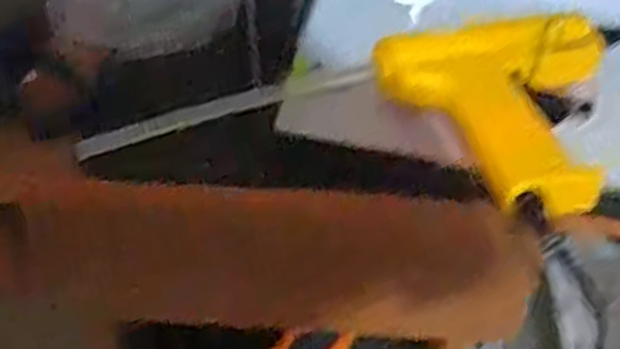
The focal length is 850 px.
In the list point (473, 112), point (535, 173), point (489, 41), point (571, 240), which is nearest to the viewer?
point (535, 173)

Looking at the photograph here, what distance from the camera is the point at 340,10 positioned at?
50.0 centimetres

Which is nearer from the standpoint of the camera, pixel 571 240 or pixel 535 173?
pixel 535 173

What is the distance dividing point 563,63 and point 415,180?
102 millimetres

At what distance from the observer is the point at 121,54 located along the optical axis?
0.439 m

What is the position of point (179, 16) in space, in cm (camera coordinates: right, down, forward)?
(-6.9, -8.4, 45.1)

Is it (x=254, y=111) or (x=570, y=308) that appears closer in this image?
(x=254, y=111)

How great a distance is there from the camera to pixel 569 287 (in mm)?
786

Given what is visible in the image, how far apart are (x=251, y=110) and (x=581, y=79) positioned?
0.165 metres

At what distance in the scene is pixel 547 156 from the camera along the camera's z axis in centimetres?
34.6

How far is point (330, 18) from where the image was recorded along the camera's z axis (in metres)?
0.499

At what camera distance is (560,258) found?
786 mm

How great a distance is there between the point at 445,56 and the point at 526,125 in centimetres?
6.0

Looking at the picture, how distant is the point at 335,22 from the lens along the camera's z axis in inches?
19.62

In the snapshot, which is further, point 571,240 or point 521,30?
point 571,240

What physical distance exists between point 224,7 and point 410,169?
152mm

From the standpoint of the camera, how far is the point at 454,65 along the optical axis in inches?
15.77

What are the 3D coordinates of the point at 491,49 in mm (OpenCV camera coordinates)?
(87, -60, 410)

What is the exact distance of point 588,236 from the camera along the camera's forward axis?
2.563 ft

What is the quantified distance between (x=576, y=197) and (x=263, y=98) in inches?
5.65

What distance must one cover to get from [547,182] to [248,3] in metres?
0.211

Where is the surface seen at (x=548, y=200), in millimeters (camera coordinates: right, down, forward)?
(94, 10, 337)

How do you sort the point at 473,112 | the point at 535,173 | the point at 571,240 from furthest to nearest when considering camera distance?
1. the point at 571,240
2. the point at 473,112
3. the point at 535,173
